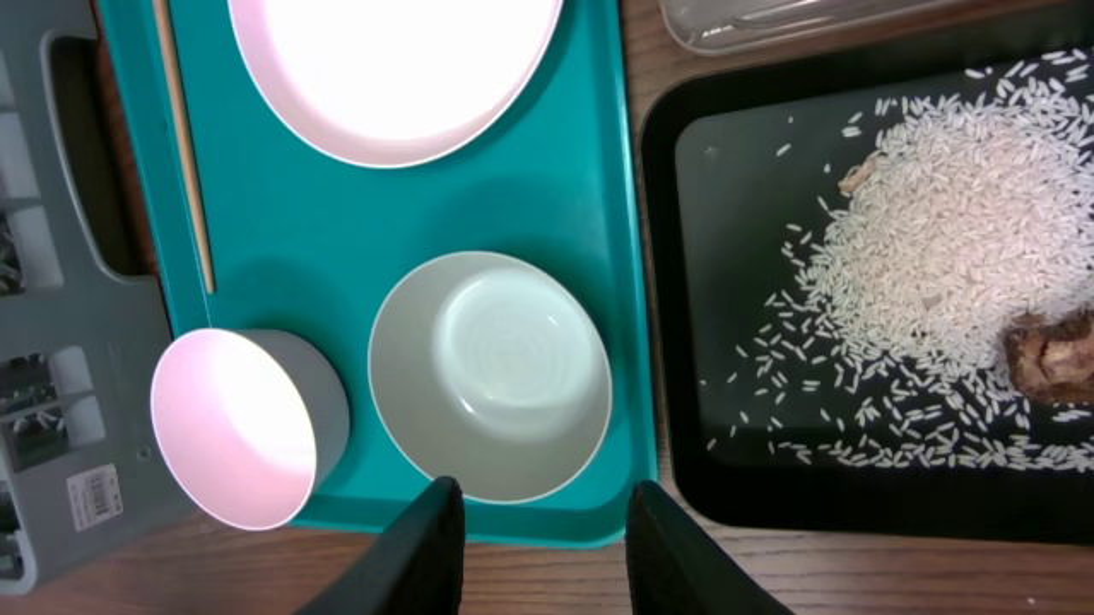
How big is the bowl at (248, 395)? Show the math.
True size ≈ 11.6 cm
Edge pixels: (185, 491), (303, 340)
Size in pixels = sqrt((303 - 185)^2 + (491 - 340)^2) = 192 px
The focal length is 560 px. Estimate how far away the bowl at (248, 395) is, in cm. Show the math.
Depth = focal length * true size / size in pixels = 560 * 11.6 / 192 = 33.8 cm
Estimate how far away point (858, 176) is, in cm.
23.3
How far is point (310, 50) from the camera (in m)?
0.296
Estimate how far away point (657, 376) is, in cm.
27.4
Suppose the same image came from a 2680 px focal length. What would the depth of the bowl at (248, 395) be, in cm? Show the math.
Depth = focal length * true size / size in pixels = 2680 * 11.6 / 192 = 161.9 cm
